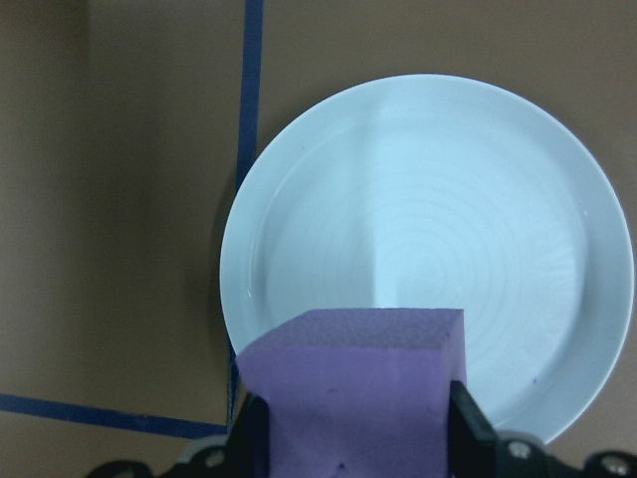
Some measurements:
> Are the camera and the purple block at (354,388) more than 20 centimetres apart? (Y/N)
N.
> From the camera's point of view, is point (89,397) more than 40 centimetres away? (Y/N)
N.
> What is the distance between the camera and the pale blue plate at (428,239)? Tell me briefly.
Around 23.0 centimetres.
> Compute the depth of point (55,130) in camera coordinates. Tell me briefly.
Maybe 26.1 centimetres.
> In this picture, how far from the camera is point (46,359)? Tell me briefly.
Estimated at 26.6 centimetres.
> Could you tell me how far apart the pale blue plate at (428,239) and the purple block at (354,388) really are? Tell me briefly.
~11.6 centimetres
